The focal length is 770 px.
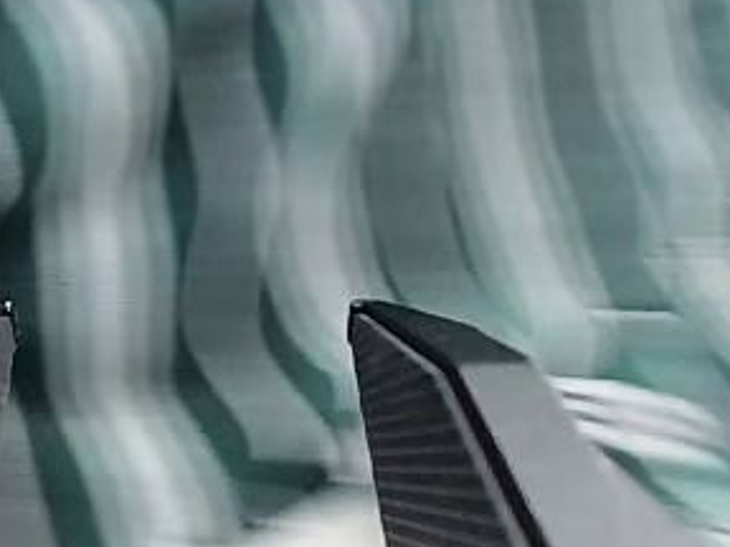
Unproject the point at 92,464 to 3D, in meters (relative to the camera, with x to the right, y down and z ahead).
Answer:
(-0.035, 0.025, 0.096)

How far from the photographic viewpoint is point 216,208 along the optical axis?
108mm

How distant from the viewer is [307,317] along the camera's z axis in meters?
0.11

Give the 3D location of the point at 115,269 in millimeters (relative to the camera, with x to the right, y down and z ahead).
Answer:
(-33, -1, 99)

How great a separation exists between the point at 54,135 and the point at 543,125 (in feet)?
0.28

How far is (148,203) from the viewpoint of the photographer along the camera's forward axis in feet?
0.33

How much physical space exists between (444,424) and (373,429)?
0.02m

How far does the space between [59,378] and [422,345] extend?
4.8 cm

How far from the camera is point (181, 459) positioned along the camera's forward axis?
100 mm

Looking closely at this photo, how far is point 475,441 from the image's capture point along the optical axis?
6.8 centimetres

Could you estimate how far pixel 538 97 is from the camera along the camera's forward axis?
14.0 centimetres

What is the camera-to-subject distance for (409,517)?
0.267ft

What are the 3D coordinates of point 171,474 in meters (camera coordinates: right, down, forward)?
(-0.025, 0.027, 0.099)

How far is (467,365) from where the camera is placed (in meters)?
0.07

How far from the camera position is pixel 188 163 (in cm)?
10.5
